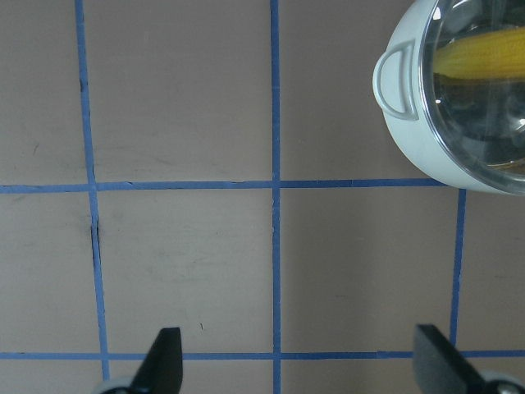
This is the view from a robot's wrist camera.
For the fingertips to be even with the corn at pixel (x=493, y=55), the arm must advance 23.7 centimetres.
In the eye-in-hand camera, the up/down gap between the gripper's aim and the lid at pixel (x=472, y=49) is 18.3 centimetres up.
The lateral and vertical move bringing the gripper in line with the corn at pixel (x=493, y=55) is 21.7 centimetres right and 17.7 centimetres up.
The left/right displacement of the lid at pixel (x=472, y=49) relative to the tool tip is 19.8 centimetres right.
